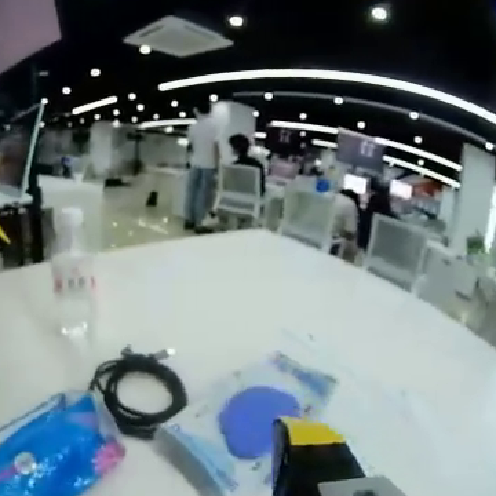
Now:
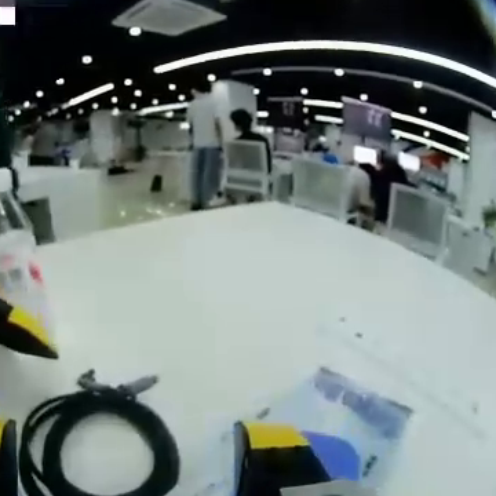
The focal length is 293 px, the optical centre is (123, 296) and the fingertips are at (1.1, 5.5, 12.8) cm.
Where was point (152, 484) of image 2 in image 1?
[172, 408]
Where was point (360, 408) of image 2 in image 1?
[302, 378]
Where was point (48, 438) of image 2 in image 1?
[109, 383]
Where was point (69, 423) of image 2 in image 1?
[120, 375]
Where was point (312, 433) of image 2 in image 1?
[268, 388]
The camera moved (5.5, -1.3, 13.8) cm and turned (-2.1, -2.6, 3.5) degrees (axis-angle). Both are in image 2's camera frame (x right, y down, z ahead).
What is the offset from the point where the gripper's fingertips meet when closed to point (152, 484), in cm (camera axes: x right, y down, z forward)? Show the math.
Match in image 1: (172, 408)
Lens distortion: too large to triangulate
Depth: about 14.9 cm
Right of the camera: about 1.7 cm
Down from the camera: about 11.3 cm
From the fingertips = (right, down, depth) - fingertips = (1.7, 11.3, 14.9) - (1.1, 5.5, 12.8) = (0.6, 5.8, 2.1) cm
If I closed now, would that point be between the fingertips? no
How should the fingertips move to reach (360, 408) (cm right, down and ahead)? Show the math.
Match in image 1: (302, 378)
Lens distortion: too large to triangulate
Depth: about 16.1 cm
Right of the camera: about 18.6 cm
Down from the camera: about 8.8 cm
From the fingertips = (right, down, depth) - fingertips = (18.6, 8.8, 16.1) - (1.1, 5.5, 12.8) = (17.5, 3.3, 3.3) cm
If I closed now, would that point be between the fingertips? no
